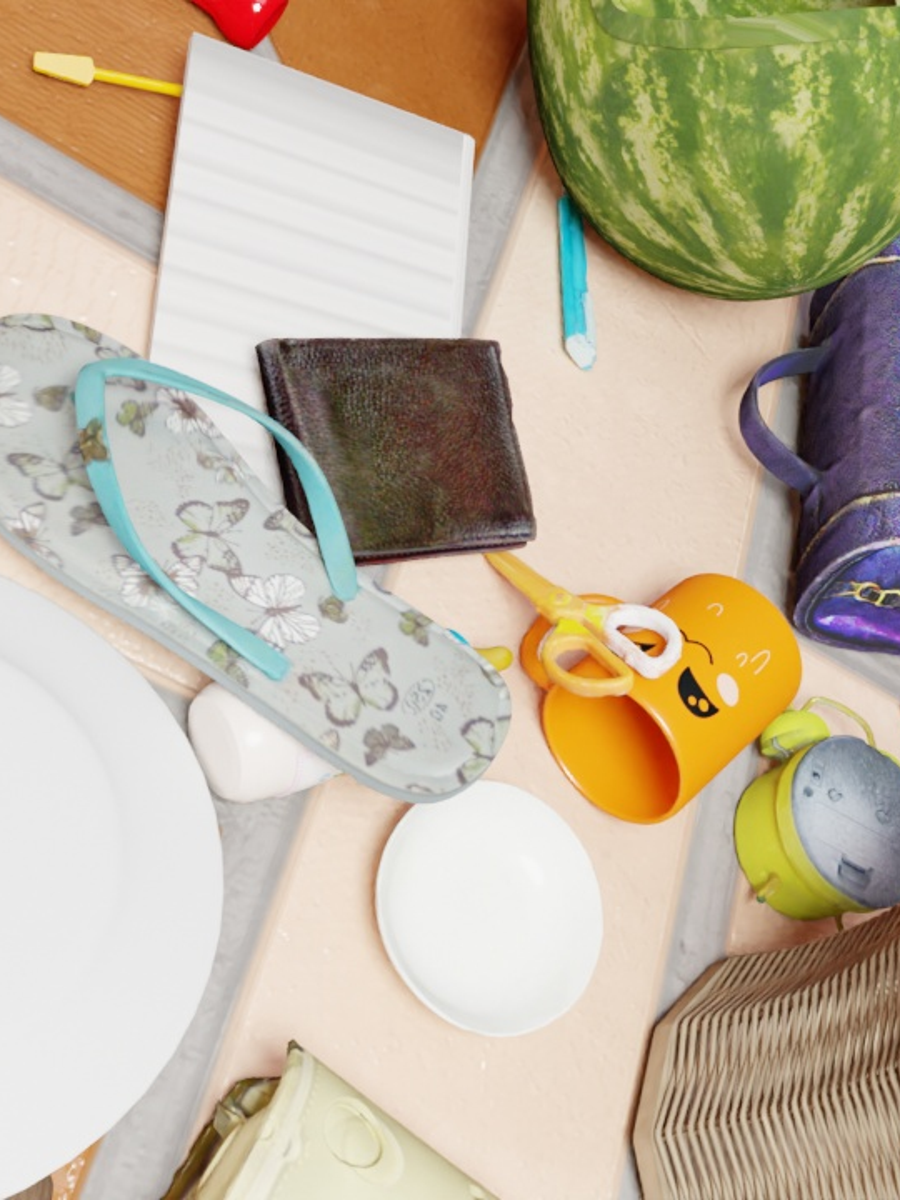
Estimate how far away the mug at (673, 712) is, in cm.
69.6
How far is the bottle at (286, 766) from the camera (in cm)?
62.1
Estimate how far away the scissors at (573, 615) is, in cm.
67.0
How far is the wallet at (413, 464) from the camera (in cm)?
67.2
